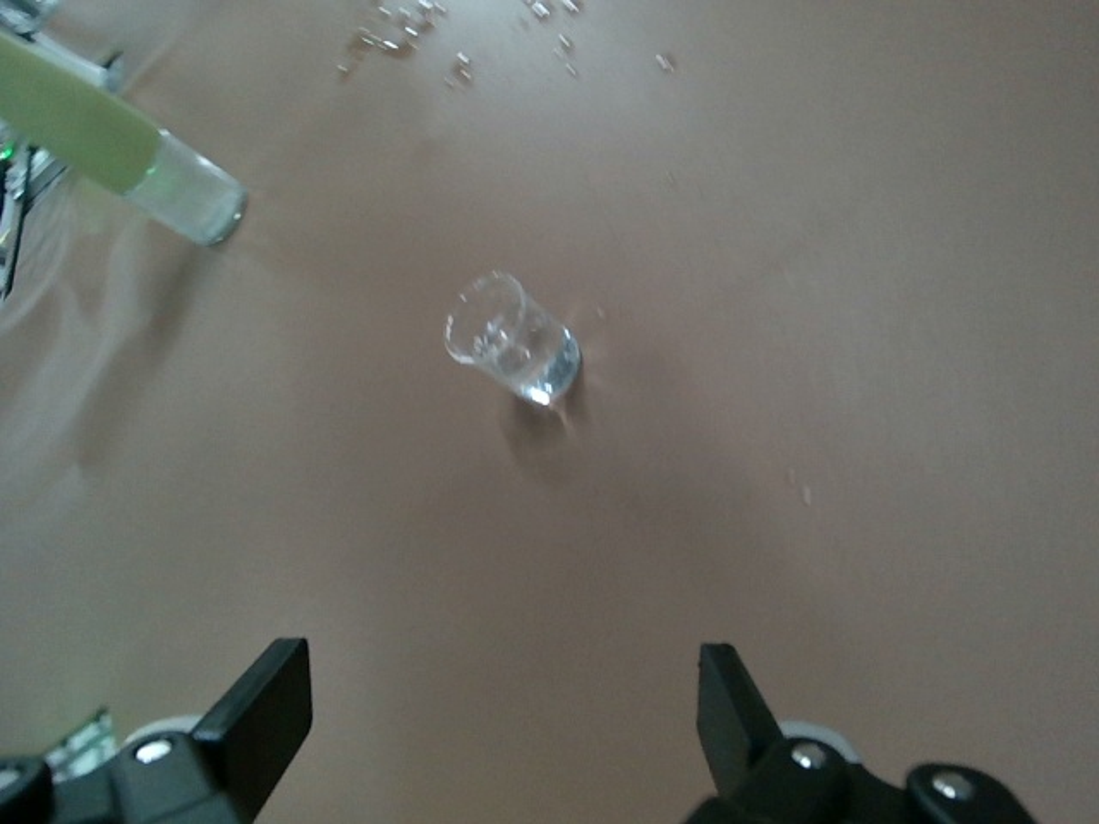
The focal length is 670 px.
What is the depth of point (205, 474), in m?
0.509
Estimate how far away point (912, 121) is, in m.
0.308
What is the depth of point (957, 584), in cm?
23.7
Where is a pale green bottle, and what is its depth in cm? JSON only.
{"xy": [121, 145], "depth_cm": 54.0}
